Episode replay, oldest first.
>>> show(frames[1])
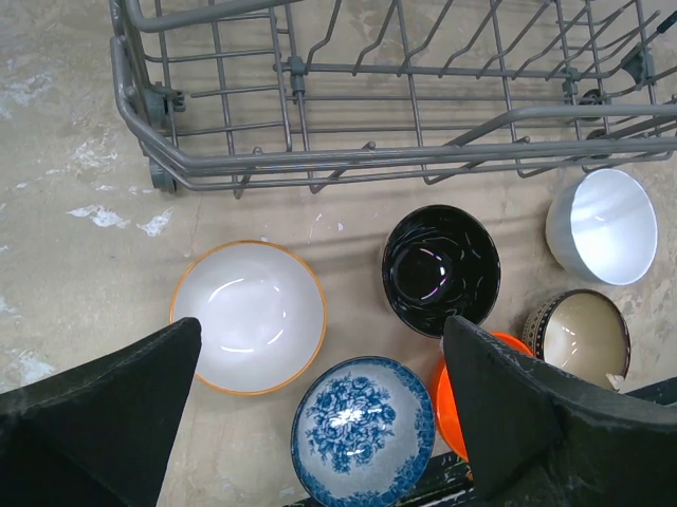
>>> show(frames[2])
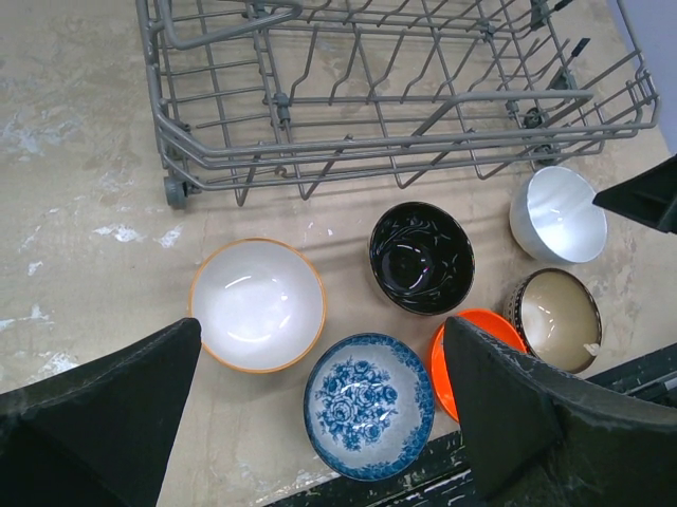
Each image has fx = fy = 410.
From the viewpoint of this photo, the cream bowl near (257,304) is 37 centimeters away.
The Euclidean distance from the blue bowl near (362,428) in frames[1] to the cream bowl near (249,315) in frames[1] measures 14 centimeters.
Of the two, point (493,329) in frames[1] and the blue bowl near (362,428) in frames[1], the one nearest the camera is the blue bowl near (362,428) in frames[1].
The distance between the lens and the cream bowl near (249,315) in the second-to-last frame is 33 centimeters.
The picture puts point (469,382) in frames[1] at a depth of 12 centimeters.
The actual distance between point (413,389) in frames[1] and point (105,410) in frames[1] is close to 28 centimeters.
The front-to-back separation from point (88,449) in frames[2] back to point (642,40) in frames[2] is 65 centimeters.
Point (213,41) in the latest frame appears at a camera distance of 22 centimeters.
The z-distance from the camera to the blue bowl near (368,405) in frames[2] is 39 centimeters.
